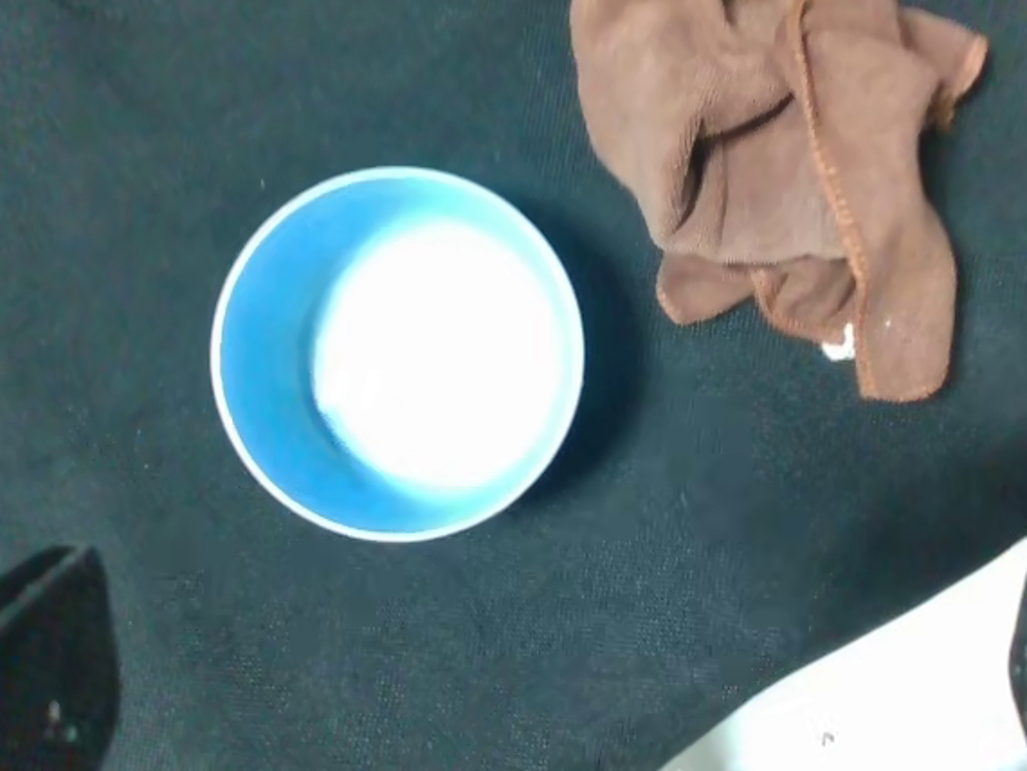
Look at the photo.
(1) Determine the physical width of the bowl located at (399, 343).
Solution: 113 millimetres wide.
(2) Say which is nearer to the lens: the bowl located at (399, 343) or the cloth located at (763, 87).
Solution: The closer one is the cloth.
